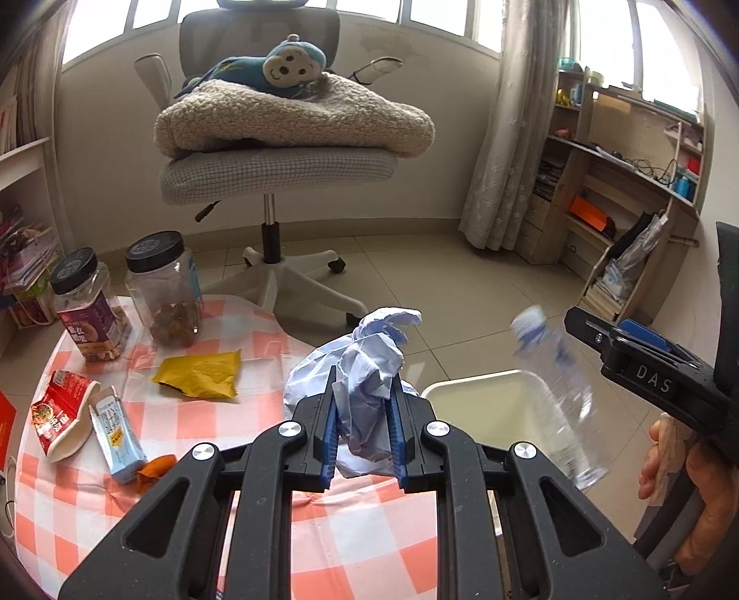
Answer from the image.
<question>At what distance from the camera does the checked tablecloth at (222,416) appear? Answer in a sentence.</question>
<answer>The checked tablecloth at (222,416) sits about 11.9 in away.</answer>
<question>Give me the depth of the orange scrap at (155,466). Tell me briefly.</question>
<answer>Approximately 8.2 in.</answer>
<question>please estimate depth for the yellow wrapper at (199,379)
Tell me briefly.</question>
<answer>Maybe 12.6 in.</answer>
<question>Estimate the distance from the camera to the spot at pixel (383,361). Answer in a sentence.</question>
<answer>It's about 4.1 in away.</answer>
